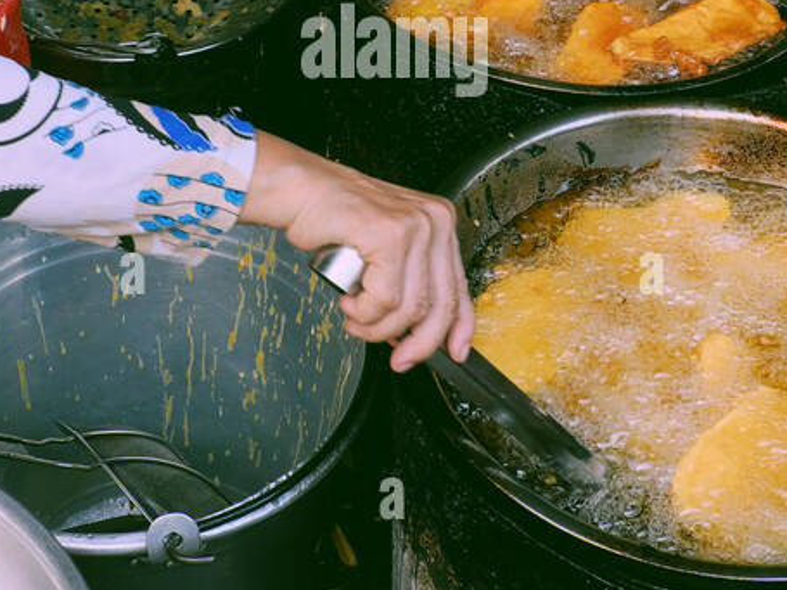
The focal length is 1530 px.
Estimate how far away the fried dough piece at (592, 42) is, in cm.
217.8
